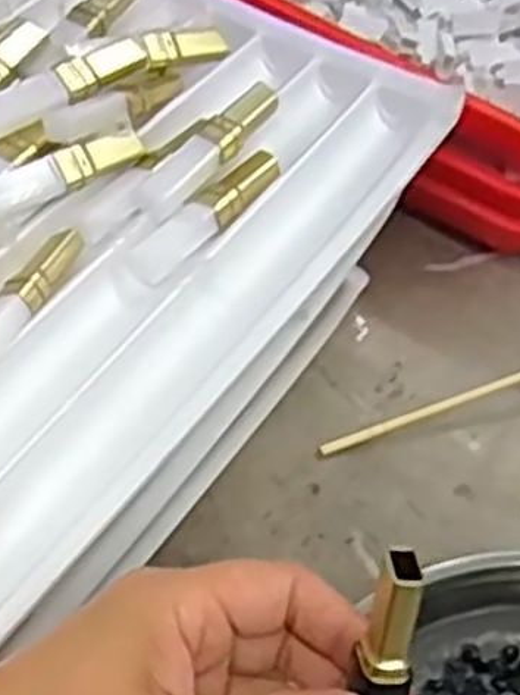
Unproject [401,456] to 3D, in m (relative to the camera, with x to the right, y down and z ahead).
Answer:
(0.059, 0.047, 0.448)

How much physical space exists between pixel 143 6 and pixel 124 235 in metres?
0.130

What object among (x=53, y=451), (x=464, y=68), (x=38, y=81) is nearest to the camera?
(x=53, y=451)

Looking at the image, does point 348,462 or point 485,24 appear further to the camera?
point 485,24

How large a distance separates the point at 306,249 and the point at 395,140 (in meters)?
0.065

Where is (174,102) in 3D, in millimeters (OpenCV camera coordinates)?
(-36, -97, 438)

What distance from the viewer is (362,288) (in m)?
0.486

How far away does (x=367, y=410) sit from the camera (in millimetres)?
461

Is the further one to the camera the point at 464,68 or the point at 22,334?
the point at 464,68

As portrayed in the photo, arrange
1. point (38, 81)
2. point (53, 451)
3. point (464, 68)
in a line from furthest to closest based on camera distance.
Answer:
point (464, 68) → point (38, 81) → point (53, 451)

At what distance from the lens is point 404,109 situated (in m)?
0.444

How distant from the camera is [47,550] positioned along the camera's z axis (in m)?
0.328

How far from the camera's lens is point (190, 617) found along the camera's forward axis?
0.901ft

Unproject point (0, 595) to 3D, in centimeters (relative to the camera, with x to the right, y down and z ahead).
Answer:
(-8.2, 7.8, 32.0)

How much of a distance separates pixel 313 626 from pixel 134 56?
9.67 inches

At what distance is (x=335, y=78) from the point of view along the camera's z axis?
17.96 inches

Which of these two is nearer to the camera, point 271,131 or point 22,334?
point 22,334

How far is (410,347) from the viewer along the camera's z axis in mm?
481

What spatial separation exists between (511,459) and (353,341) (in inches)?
3.35

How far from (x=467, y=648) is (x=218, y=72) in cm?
25.4

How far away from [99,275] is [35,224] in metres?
0.033

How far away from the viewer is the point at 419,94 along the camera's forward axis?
17.61 inches

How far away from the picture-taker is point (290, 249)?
15.74 inches
